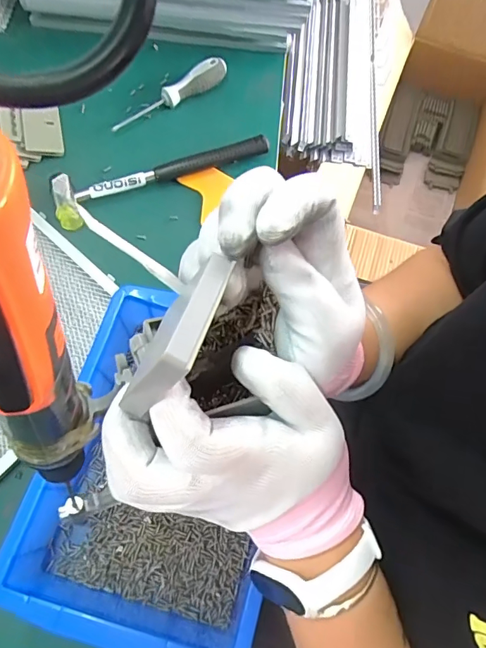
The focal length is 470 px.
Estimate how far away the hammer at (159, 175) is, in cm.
51.6
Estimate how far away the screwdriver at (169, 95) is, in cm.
55.0
